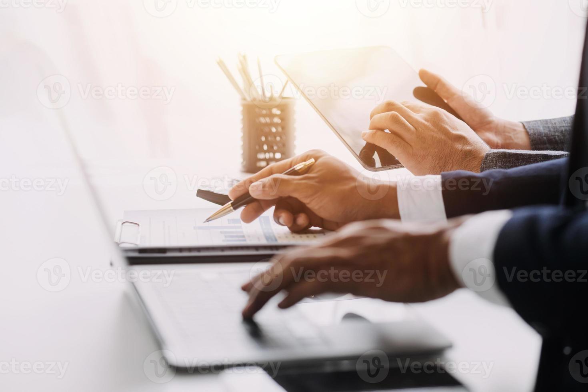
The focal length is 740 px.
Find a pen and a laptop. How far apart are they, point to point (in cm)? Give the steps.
Pen: pixel (250, 199), depth ~ 77.4 cm
Laptop: pixel (222, 327), depth ~ 58.3 cm
Difference in the image plane ~ 10.1 cm
Depth difference = 77.4 - 58.3 = 19.1 cm
Straight-line distance = sqrt(difference in the image plane**2 + depth difference**2) = sqrt(10.1**2 + 19.1**2) = 21.6 cm
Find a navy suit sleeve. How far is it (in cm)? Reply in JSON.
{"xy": [503, 187], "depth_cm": 73.9}
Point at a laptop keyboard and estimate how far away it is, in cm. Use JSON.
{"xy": [225, 309], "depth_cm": 60.7}
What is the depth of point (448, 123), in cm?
92.6
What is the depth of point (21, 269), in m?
0.688
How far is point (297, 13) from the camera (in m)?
1.276
